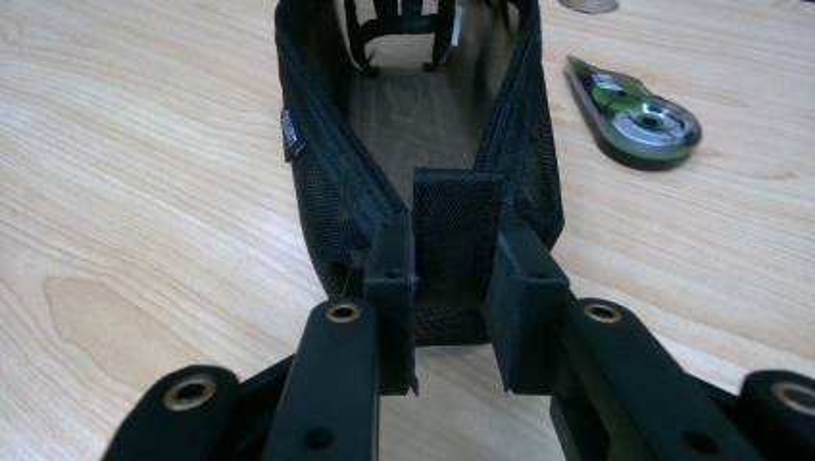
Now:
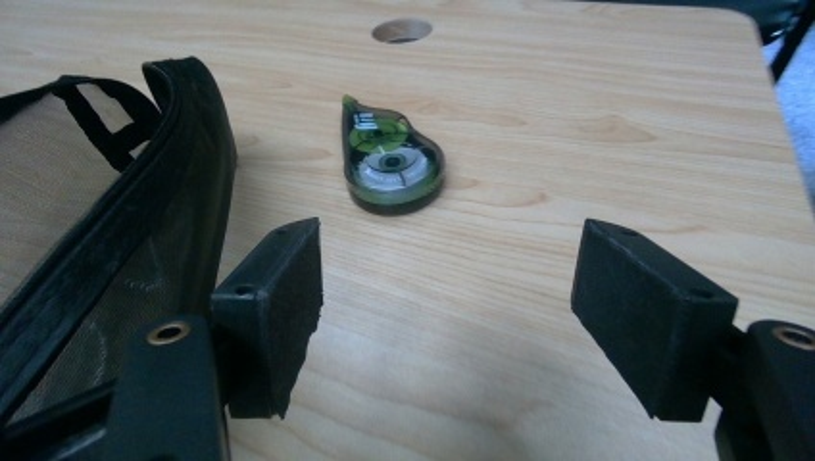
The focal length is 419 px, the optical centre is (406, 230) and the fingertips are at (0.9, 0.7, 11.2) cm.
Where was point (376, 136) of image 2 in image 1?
[620, 97]
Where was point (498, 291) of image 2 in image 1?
[772, 248]
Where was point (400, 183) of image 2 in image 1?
[670, 141]
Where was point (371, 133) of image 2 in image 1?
[615, 93]
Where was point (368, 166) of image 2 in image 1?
[632, 121]
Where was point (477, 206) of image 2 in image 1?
[727, 174]
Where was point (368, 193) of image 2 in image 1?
[631, 145]
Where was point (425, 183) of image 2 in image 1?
[684, 146]
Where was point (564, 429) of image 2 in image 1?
out of view
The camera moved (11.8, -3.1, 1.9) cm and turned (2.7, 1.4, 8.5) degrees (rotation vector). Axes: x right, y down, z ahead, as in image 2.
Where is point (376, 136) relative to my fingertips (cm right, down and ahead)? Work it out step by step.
In image 1: (620, 97)
Lens distortion: small
Corrected for the turn = (620, 97) rotated by (-2.7, -1.4, -8.5) degrees = (584, 91)
Disparity in x = 584 - 376 = 208 px
Pixels from centre = 584 - 406 = 178 px
Depth = (focal length * move right - pixels from centre * move ahead) / disparity = (419 * 11.8 - 178 * 1.9) / 208 = (4944.2 - 338.2) / 208 = 4606 / 208 = 22.1 cm
Right of the camera = (x - centre x) * depth / focal length = (376 - 406) * 22.1 / 419 = -1.6 cm
Down from the camera = (y - centre y) * depth / focal length = (136 - 230) * 22.1 / 419 = -5.0 cm
From the fingertips = (right, down, depth) - fingertips = (-1.6, -5.0, 22.1) - (0.9, 0.7, 11.2) = (-2.5, -5.7, 10.9) cm
Between the fingers? no
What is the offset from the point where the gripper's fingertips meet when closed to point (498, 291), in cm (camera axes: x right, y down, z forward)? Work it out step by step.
In image 1: (772, 248)
Lens distortion: small
Corrected for the turn = (772, 248) rotated by (-2.7, -1.4, -8.5) degrees = (755, 215)
Disparity in x = 755 - 498 = 257 px
Pixels from centre = 755 - 406 = 349 px
Depth = (focal length * move right - pixels from centre * move ahead) / disparity = (419 * 11.8 - 349 * 1.9) / 257 = (4944.2 - 663.1) / 257 = 4281.1 / 257 = 16.7 cm
Right of the camera = (x - centre x) * depth / focal length = (498 - 406) * 16.7 / 419 = 3.7 cm
Down from the camera = (y - centre y) * depth / focal length = (291 - 230) * 16.7 / 419 = 2.4 cm
From the fingertips = (right, down, depth) - fingertips = (3.7, 2.4, 16.7) - (0.9, 0.7, 11.2) = (2.8, 1.7, 5.5) cm
Between the fingers? no
